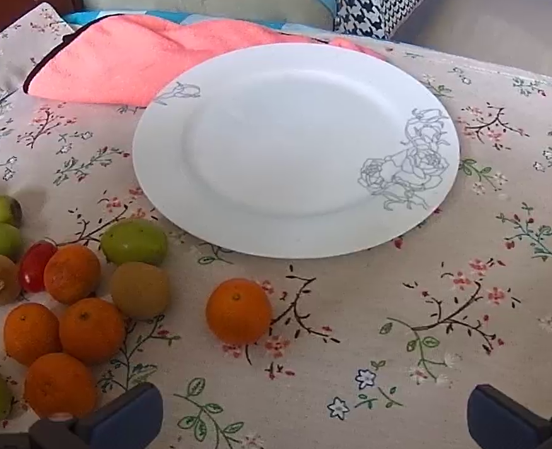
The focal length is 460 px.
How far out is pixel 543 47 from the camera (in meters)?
1.088

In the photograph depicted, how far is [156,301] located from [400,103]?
213 millimetres

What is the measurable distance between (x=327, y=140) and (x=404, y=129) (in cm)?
5.2

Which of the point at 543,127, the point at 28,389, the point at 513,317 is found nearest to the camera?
the point at 28,389

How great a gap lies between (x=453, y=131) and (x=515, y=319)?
13.2 centimetres

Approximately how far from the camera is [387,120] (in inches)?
12.31

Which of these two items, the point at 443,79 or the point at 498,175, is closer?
the point at 498,175

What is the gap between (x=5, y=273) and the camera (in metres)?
0.225

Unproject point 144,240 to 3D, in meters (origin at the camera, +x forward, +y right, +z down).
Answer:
(0.232, -0.067, 0.007)

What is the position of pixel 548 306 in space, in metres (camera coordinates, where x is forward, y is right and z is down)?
(0.223, 0.148, 0.042)

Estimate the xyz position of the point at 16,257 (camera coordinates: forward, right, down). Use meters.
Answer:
(0.252, -0.157, 0.016)

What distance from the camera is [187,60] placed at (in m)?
0.349

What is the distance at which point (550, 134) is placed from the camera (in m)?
0.316

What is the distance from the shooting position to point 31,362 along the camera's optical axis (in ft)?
0.660

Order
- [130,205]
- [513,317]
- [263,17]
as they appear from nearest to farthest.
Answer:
[513,317], [130,205], [263,17]

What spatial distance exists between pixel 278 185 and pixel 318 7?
10.18 inches

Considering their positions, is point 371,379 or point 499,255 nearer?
point 371,379

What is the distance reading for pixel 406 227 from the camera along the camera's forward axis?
0.242 meters

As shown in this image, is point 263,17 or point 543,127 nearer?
point 543,127

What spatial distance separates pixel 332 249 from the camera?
0.236 m

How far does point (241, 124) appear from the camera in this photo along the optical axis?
314mm

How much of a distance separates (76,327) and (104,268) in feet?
0.178

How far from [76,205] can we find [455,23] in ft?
3.913
